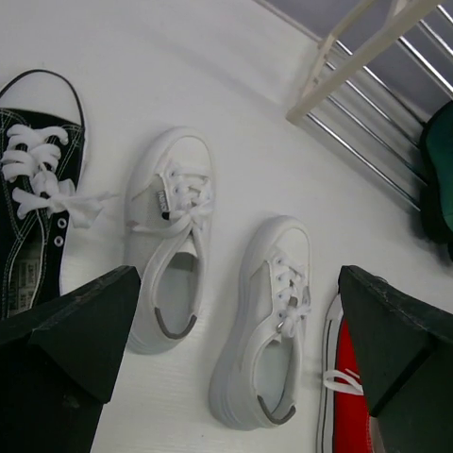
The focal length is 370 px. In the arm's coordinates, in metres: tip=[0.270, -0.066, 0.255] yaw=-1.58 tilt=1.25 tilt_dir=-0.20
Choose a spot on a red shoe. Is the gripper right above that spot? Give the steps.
Red shoe: pixel (345, 422)
Going straight down, the gripper lands at: (122, 317)
Error right in the image ≈ 0.247 m
Error up in the image ≈ -0.110 m
Image right, in the arm's axes = (cos(yaw), sin(yaw)) = (cos(-1.58), sin(-1.58)) = (-0.009, -1.000)
Image up, in the arm's axes = (-sin(yaw), cos(yaw)) = (1.000, -0.009)
Move = error right * image right + error up * image up = 0.247 * (-0.009, -1.000) + (-0.110) * (1.000, -0.009) = (-0.112, -0.246) m
Target = tip + move = (0.270, -0.066) + (-0.112, -0.246) = (0.158, -0.312) m
Distance to move = sqrt((-0.112)^2 + (-0.246)^2) = 0.270 m
Lined up (within 0.02 m)? 0.270 >= 0.02, so no
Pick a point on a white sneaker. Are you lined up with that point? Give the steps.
White sneaker: pixel (171, 184)
Going straight down, the gripper lands at: (122, 317)
Error right in the image ≈ 0.024 m
Error up in the image ≈ 0.123 m
Image right, in the arm's axes = (cos(yaw), sin(yaw)) = (cos(-1.58), sin(-1.58)) = (-0.009, -1.000)
Image up, in the arm's axes = (-sin(yaw), cos(yaw)) = (1.000, -0.009)
Move = error right * image right + error up * image up = 0.024 * (-0.009, -1.000) + 0.123 * (1.000, -0.009) = (0.123, -0.025) m
Target = tip + move = (0.270, -0.066) + (0.123, -0.025) = (0.393, -0.091) m
Distance to move = sqrt(0.123^2 + (-0.025)^2) = 0.126 m
Lined up (within 0.02 m)? 0.126 >= 0.02, so no
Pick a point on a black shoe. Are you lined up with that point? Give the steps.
Black shoe: pixel (30, 141)
Going straight down, the gripper lands at: (122, 317)
Error right in the image ≈ -0.097 m
Error up in the image ≈ 0.133 m
Image right, in the arm's axes = (cos(yaw), sin(yaw)) = (cos(-1.58), sin(-1.58)) = (-0.009, -1.000)
Image up, in the arm's axes = (-sin(yaw), cos(yaw)) = (1.000, -0.009)
Move = error right * image right + error up * image up = -0.097 * (-0.009, -1.000) + 0.133 * (1.000, -0.009) = (0.134, 0.096) m
Target = tip + move = (0.270, -0.066) + (0.134, 0.096) = (0.404, 0.030) m
Distance to move = sqrt(0.134^2 + 0.096^2) = 0.165 m
Lined up (within 0.02 m)? 0.165 >= 0.02, so no
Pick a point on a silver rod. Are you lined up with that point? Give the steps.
Silver rod: pixel (311, 117)
Going straight down, the gripper lands at: (122, 317)
Error right in the image ≈ 0.229 m
Error up in the image ≈ 0.286 m
Image right, in the arm's axes = (cos(yaw), sin(yaw)) = (cos(-1.58), sin(-1.58)) = (-0.009, -1.000)
Image up, in the arm's axes = (-sin(yaw), cos(yaw)) = (1.000, -0.009)
Move = error right * image right + error up * image up = 0.229 * (-0.009, -1.000) + 0.286 * (1.000, -0.009) = (0.284, -0.232) m
Target = tip + move = (0.270, -0.066) + (0.284, -0.232) = (0.554, -0.298) m
Distance to move = sqrt(0.284^2 + (-0.232)^2) = 0.367 m
Lined up (within 0.02 m)? 0.367 >= 0.02, so no
